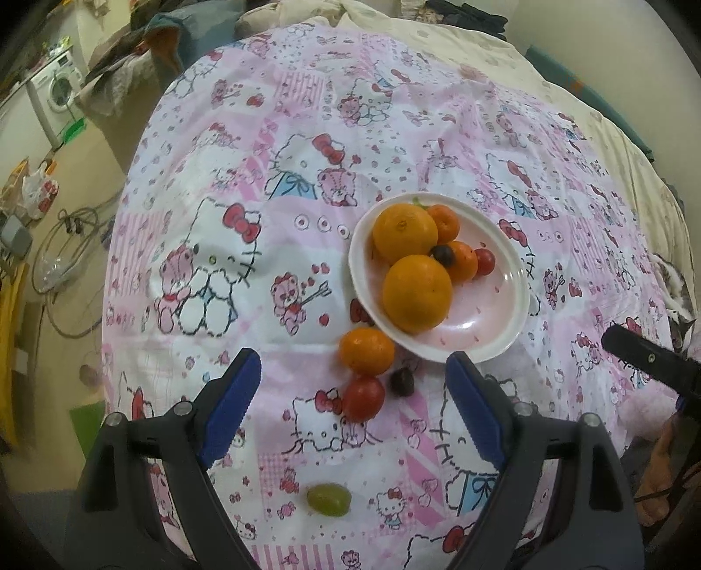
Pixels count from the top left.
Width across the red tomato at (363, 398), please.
approx. 31 mm
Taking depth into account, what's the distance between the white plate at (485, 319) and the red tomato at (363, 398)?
approx. 153 mm
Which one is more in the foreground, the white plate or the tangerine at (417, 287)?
the tangerine
